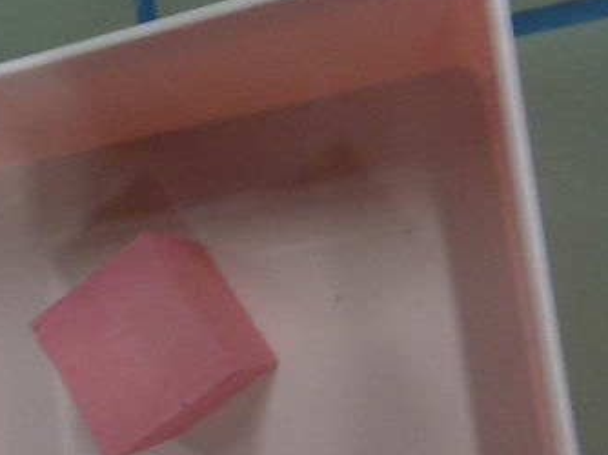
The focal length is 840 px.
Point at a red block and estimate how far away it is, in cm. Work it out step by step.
Pixel: (153, 341)
Edge pixels: (70, 394), (229, 289)
Size in the image = √((229 - 70)² + (394 - 289)²) = 191 px
True size ≈ 7.7 cm
Distance from the camera = focal length × true size / size in the image = 840 × 7.7 / 191 = 33.9 cm
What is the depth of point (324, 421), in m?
0.345
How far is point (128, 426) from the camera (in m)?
0.309
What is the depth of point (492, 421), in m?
0.322
